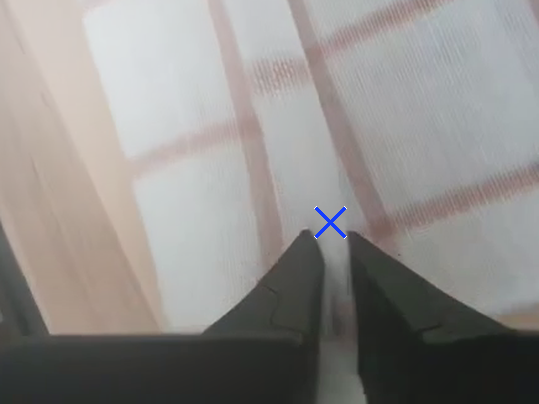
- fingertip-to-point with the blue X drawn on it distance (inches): 0.8
